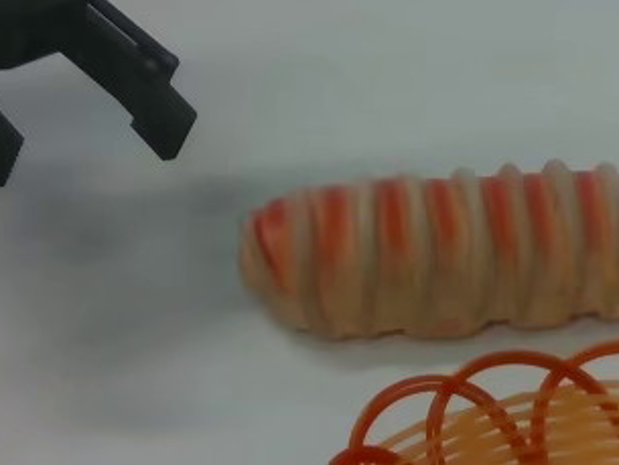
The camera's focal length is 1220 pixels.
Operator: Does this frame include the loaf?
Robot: yes
